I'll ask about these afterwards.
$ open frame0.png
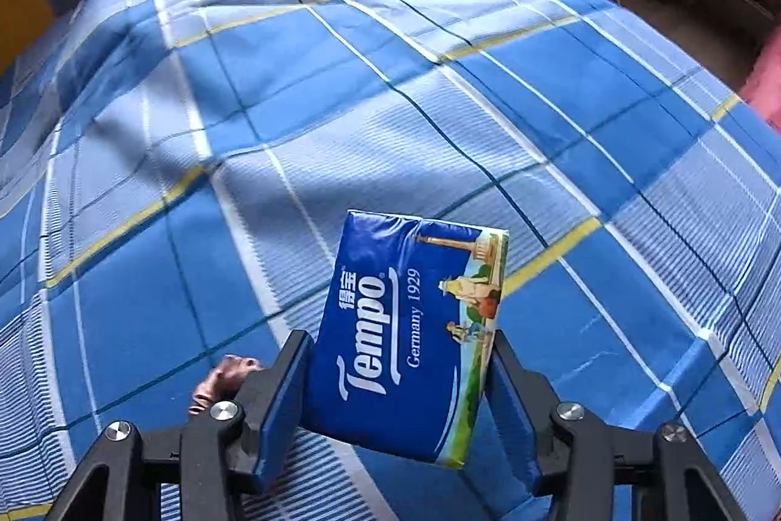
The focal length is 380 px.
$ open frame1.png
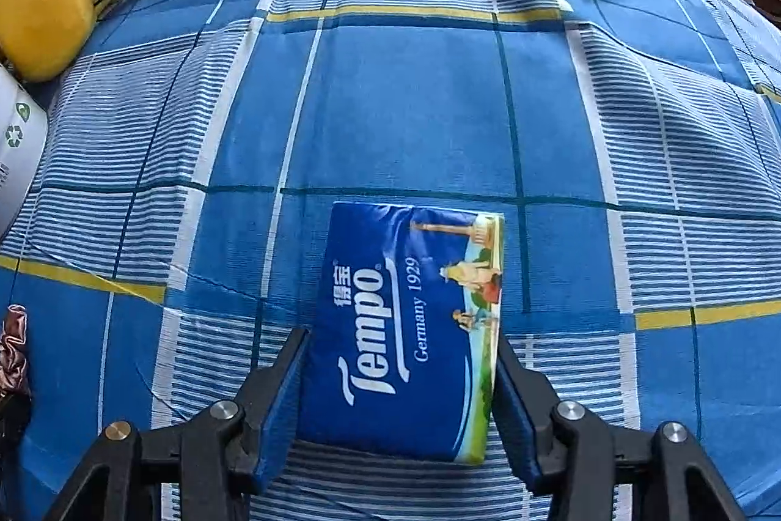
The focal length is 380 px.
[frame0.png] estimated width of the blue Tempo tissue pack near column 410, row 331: 0.049 m
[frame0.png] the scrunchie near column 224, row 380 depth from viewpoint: 0.149 m
